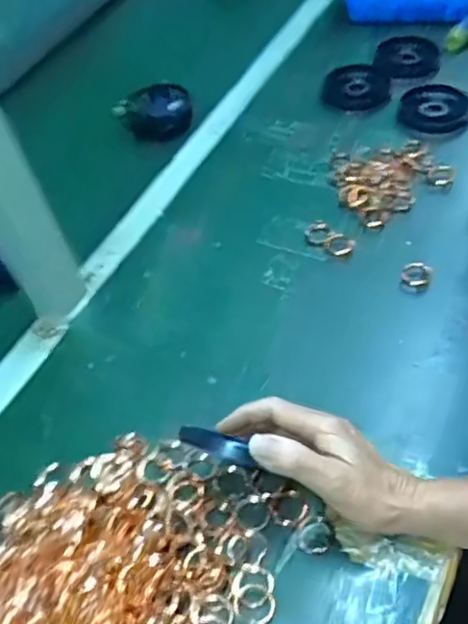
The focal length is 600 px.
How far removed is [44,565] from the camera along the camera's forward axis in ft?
1.353

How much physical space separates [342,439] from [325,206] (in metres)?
0.327

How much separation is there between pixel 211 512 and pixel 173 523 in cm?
3.0

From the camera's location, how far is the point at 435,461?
45.1cm

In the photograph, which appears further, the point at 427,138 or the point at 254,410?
the point at 427,138

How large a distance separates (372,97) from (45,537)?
634 mm

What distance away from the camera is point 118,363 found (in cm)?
56.7

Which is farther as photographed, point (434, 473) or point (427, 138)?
point (427, 138)

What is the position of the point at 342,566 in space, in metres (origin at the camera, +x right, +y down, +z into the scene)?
(0.078, 0.183, 0.410)

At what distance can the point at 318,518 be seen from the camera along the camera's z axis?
1.413ft

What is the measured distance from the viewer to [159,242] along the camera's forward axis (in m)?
0.650

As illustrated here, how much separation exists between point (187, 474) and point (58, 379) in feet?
0.540

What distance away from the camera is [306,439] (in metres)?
0.407

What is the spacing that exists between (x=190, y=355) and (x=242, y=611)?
0.764 feet

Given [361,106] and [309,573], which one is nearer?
[309,573]

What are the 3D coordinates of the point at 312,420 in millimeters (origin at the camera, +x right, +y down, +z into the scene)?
(55, 76, 411)

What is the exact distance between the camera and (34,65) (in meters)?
1.176

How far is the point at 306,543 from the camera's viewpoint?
422 millimetres

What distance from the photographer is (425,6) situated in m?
0.874

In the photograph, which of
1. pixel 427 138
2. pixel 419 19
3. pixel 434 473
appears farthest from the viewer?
pixel 419 19

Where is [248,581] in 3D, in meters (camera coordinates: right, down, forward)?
(0.010, 0.191, 0.408)

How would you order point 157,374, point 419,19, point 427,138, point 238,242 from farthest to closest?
point 419,19 → point 427,138 → point 238,242 → point 157,374

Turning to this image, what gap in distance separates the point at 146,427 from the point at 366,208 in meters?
0.320
